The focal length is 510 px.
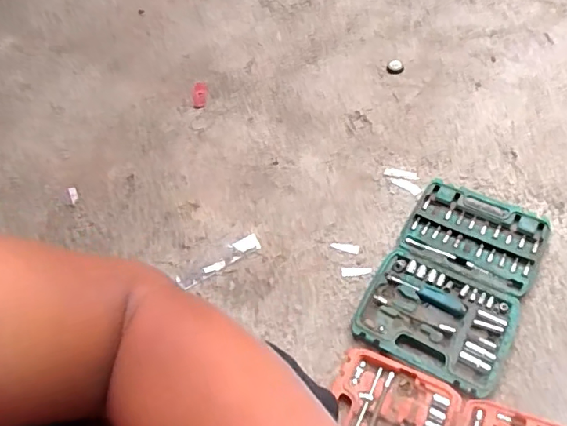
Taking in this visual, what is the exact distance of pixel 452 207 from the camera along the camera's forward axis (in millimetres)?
1013

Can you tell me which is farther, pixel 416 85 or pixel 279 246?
pixel 416 85

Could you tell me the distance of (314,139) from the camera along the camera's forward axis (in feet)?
3.94

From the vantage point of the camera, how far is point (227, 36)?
1.47 meters

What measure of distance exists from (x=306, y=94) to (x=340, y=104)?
93 millimetres

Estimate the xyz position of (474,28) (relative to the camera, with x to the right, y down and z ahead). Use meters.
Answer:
(0.541, -0.520, 1.386)

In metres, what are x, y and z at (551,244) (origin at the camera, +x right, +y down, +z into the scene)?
(0.517, 0.060, 0.952)

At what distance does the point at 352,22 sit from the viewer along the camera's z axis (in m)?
1.45

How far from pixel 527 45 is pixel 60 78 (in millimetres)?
1279

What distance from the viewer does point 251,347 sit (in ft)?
1.04

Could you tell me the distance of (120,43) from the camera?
1.48 metres

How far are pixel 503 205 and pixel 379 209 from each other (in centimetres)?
25.1

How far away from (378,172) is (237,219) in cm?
32.8

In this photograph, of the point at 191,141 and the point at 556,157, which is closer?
the point at 556,157

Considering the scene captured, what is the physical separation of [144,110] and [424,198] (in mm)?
735

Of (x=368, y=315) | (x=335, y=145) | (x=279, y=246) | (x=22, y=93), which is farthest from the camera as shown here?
(x=22, y=93)

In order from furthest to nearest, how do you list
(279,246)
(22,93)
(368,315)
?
(22,93), (279,246), (368,315)

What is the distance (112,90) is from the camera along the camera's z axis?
138.9cm

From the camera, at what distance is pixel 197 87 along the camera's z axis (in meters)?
1.33

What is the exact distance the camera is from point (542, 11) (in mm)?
1422

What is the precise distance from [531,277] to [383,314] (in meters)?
0.28

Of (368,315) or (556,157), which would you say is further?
(556,157)

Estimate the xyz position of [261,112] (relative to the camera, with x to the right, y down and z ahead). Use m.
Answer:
(-0.052, -0.252, 1.272)
